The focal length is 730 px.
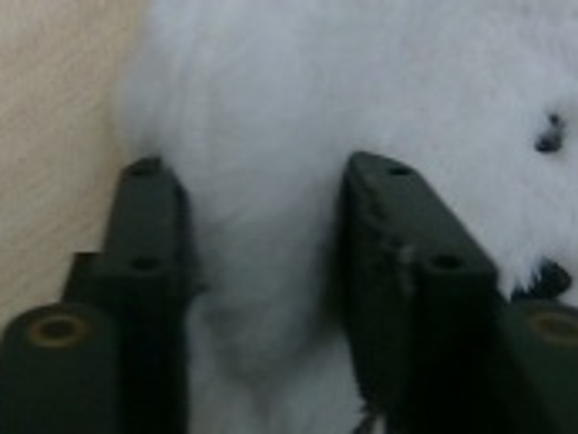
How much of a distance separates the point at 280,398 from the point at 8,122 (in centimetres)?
5.9

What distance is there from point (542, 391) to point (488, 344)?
11 millimetres

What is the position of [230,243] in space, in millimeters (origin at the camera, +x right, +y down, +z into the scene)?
(-8, 3, 96)

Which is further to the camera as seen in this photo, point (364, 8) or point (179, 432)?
point (364, 8)

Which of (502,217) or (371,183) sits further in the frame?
(502,217)

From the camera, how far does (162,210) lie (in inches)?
3.29

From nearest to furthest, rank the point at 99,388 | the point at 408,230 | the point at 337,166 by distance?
the point at 99,388 → the point at 408,230 → the point at 337,166

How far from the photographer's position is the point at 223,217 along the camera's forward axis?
0.096 m

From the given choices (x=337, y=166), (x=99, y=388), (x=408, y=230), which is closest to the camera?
(x=99, y=388)

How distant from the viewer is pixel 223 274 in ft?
0.315

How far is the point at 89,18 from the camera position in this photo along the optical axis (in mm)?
115

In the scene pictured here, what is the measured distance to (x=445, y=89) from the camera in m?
0.118

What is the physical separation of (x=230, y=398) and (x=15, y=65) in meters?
0.061

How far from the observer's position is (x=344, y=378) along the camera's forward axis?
0.099m

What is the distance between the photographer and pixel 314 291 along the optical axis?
0.099m

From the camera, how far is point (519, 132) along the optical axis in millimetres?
122

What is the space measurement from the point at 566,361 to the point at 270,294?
0.131 ft

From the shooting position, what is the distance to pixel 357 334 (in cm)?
9.2

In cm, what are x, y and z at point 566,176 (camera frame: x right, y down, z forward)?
(4.4, -0.7, 12.3)

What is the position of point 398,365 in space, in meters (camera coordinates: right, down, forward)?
(0.011, 0.015, 0.078)

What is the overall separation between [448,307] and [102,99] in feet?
0.213

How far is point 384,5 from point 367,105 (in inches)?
0.65

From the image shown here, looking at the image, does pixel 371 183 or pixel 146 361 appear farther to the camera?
pixel 371 183
